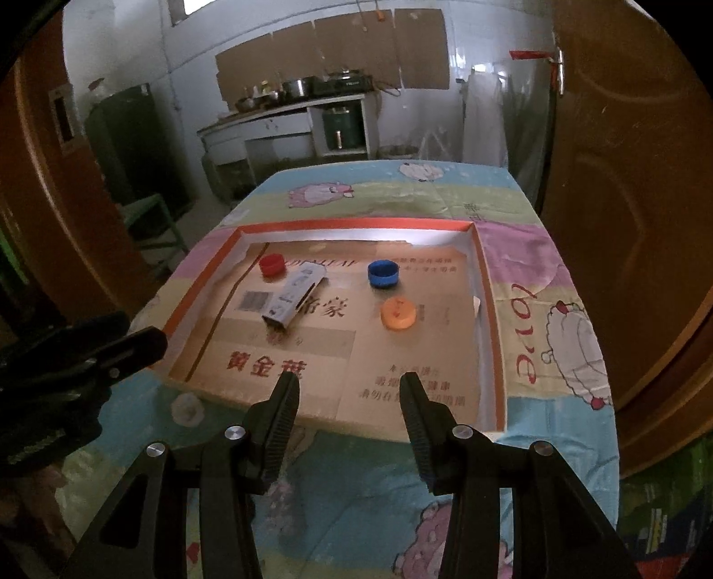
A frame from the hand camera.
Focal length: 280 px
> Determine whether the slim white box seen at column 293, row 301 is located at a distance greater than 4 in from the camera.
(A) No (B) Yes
B
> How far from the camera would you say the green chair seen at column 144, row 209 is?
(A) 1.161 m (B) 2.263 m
A
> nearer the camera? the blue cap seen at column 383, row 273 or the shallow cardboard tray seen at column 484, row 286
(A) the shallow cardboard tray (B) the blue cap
A
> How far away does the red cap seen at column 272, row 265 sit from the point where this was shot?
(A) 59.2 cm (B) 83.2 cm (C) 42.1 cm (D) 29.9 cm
D
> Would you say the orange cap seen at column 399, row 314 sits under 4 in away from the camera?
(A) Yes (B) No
B
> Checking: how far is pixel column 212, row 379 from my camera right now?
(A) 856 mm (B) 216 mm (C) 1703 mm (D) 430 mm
B
